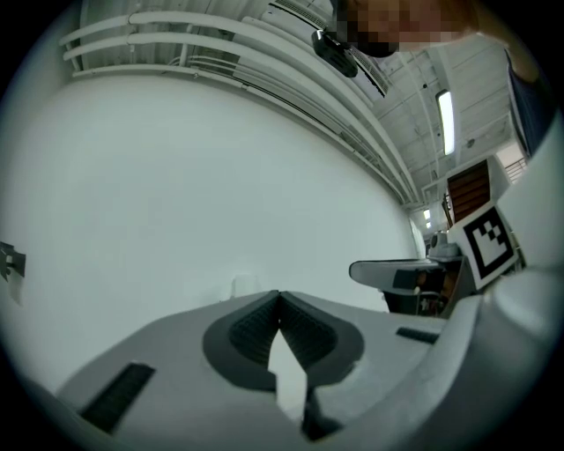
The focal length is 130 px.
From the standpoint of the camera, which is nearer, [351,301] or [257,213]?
[257,213]

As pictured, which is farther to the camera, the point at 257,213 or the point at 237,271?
the point at 257,213

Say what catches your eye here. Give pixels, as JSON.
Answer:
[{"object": "faint pale roll", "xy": [242, 285]}]

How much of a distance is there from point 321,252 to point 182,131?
3.115ft

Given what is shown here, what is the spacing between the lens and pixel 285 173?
2.446 ft

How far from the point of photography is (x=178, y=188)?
420mm

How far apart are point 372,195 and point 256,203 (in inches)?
61.17

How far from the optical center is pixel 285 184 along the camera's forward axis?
27.92 inches

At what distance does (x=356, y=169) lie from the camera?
4.739ft

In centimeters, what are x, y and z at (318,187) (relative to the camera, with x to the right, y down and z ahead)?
(24.4, -25.9, 86.9)

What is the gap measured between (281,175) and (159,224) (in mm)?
610

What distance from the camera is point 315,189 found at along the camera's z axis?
839mm

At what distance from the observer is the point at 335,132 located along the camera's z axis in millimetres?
1322

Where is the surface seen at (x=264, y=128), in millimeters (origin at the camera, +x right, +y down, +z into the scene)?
(-123, -668, 790)

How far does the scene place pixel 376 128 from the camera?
110.0 cm

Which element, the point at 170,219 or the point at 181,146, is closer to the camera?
the point at 170,219

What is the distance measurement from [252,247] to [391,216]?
225.6 centimetres

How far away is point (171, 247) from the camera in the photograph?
0.359 m
